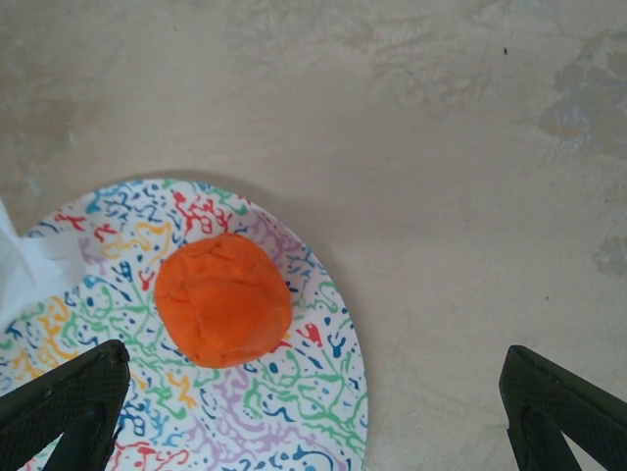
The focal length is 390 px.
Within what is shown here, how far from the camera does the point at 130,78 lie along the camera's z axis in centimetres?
26.4

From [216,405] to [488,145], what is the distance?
216mm

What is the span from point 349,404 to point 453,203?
125 millimetres

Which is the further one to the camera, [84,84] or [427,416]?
[84,84]

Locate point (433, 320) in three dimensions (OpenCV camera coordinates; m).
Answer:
(0.068, 0.048, 0.213)

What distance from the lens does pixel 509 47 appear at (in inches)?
9.13

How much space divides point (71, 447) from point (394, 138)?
209 millimetres

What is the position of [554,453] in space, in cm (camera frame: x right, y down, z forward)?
(5.0, 4.5, 7.9)

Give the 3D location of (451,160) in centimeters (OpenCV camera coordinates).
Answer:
(8.2, -4.3, 22.6)

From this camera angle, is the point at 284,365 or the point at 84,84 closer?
the point at 284,365

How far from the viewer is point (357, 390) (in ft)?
0.662

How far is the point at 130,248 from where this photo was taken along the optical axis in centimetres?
23.9

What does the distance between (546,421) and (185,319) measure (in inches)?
5.16

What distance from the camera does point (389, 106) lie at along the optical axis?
23.6cm

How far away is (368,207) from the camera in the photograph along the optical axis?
22.8 centimetres

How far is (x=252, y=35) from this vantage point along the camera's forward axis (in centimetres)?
25.7

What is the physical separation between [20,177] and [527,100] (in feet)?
1.092

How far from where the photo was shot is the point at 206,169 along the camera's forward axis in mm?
246

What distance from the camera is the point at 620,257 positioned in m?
0.206

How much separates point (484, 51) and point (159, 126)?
0.212m
